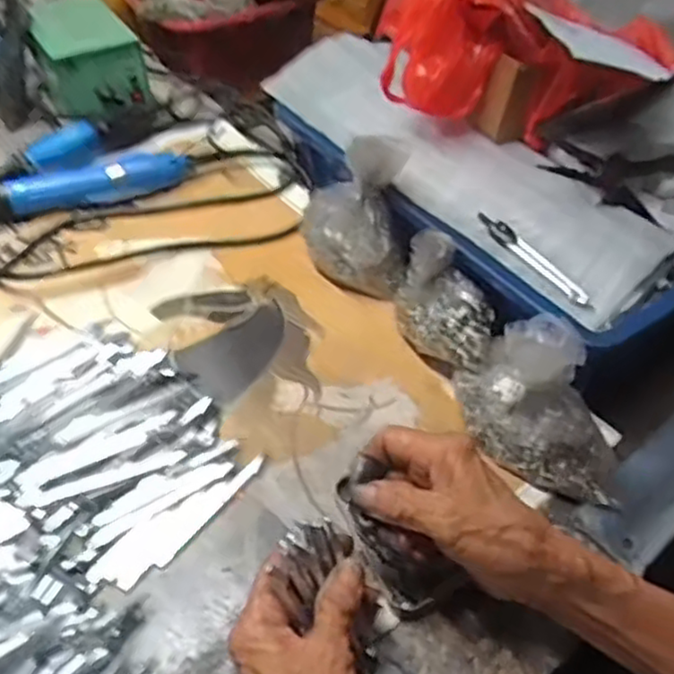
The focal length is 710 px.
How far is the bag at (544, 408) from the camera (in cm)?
45.3
